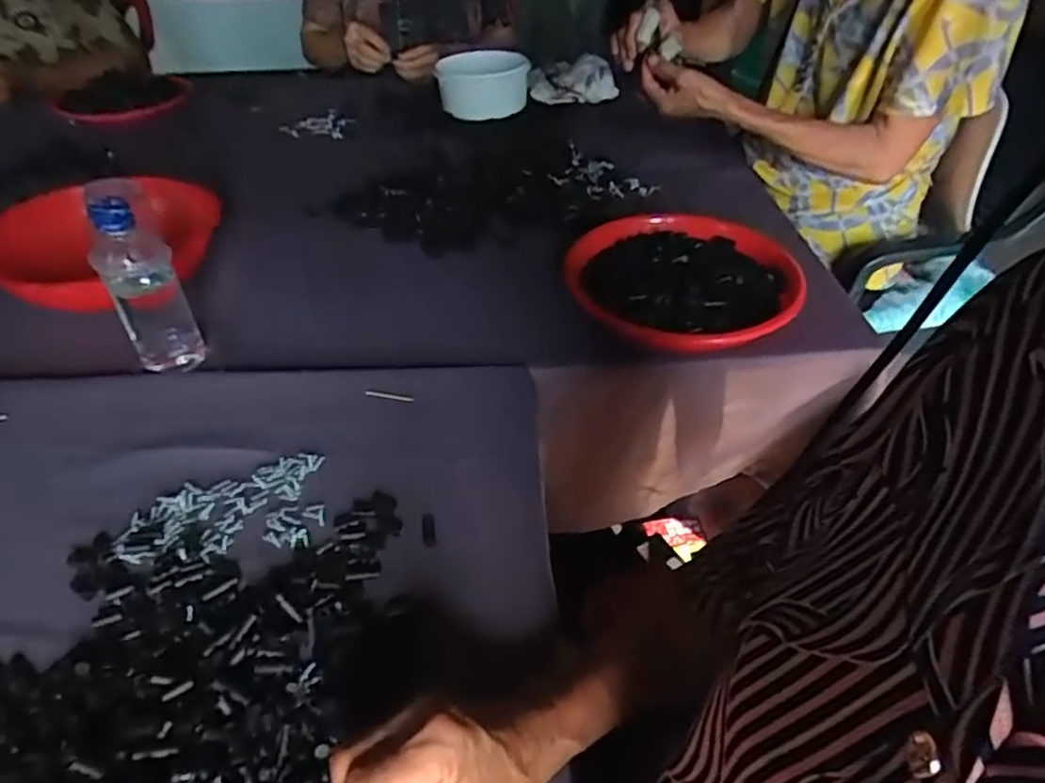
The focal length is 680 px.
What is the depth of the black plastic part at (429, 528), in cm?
51.3
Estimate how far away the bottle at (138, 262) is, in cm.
62.5
